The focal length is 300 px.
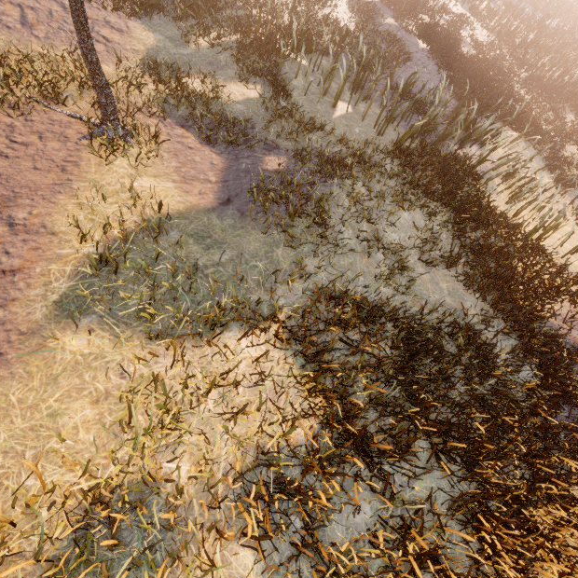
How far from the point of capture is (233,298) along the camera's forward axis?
415 cm

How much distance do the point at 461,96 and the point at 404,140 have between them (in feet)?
20.9

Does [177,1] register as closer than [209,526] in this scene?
No

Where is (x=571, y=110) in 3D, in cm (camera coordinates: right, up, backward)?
(1787, 1132, -1898)

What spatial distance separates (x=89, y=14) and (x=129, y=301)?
861 cm

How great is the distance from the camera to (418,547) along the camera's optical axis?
3535 mm

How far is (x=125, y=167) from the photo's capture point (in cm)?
546

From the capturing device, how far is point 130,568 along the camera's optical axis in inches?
95.6

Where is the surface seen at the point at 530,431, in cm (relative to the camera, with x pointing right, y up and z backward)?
(472, -278, -581)

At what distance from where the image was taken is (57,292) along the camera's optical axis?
3698mm

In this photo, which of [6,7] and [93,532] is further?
[6,7]

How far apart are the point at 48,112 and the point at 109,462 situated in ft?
21.8

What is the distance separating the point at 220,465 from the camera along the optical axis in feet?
10.0

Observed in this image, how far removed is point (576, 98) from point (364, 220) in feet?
78.5

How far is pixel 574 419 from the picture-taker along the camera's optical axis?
20.4ft

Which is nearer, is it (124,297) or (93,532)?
(93,532)

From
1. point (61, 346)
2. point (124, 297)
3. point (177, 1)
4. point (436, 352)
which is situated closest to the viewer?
point (61, 346)

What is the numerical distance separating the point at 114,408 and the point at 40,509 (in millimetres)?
892

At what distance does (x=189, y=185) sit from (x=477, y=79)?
16.2 metres

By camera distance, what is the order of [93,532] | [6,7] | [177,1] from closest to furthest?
[93,532] → [6,7] → [177,1]

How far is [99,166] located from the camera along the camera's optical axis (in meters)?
5.31

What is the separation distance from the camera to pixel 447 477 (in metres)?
4.41

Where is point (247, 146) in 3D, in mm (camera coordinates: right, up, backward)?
(-940, 3214, -6761)
